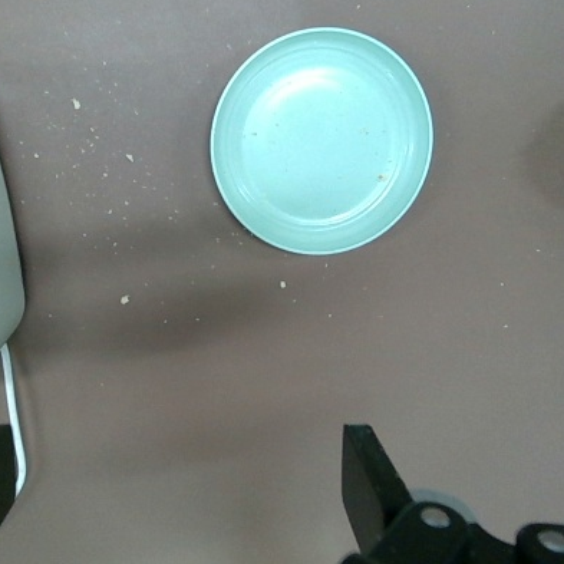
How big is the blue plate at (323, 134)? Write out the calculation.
Actual span ≈ 19.9 cm
Edge pixels: (322, 27), (322, 253)
Span in the image = 253 − 27 = 226 px
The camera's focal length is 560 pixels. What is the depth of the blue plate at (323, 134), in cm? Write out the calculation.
Distance from the camera = focal length × actual span ÷ span in the image = 560 × 19.9 ÷ 226 = 49.3 cm
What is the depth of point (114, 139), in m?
0.498
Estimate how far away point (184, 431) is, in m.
0.561
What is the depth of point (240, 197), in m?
0.503
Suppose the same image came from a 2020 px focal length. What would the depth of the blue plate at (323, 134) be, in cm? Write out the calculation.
Distance from the camera = focal length × actual span ÷ span in the image = 2020 × 19.9 ÷ 226 = 177.9 cm
